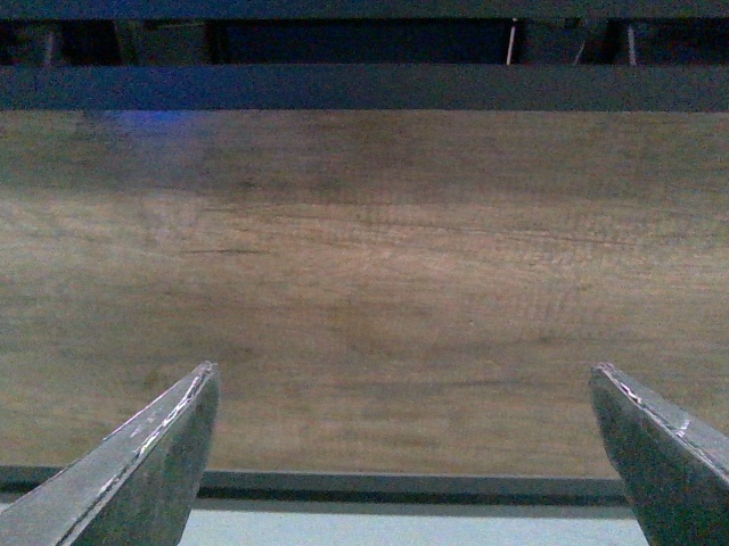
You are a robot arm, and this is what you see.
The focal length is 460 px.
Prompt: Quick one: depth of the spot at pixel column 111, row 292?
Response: 0.414 m.

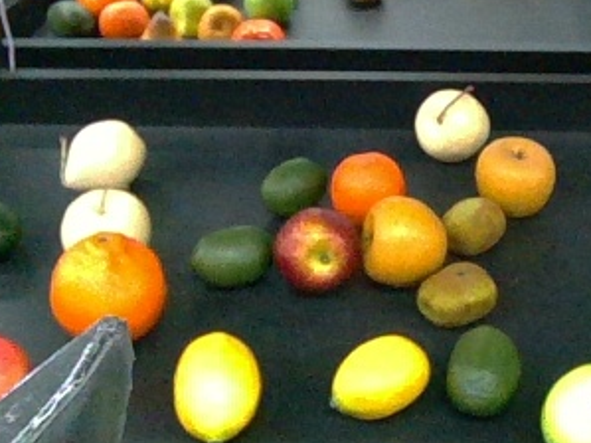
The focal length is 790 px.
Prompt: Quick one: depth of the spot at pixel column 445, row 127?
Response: 0.910 m.

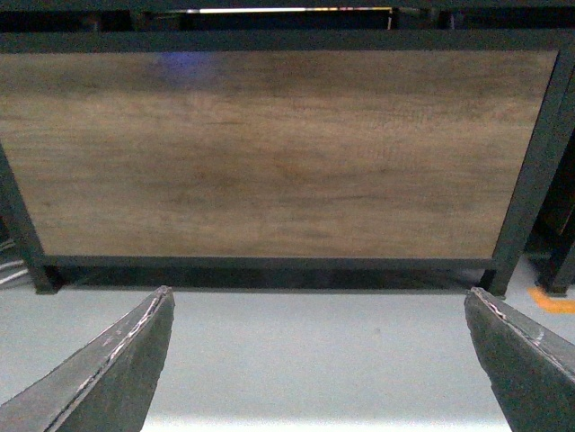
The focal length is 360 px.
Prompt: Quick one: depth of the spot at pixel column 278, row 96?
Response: 0.579 m.

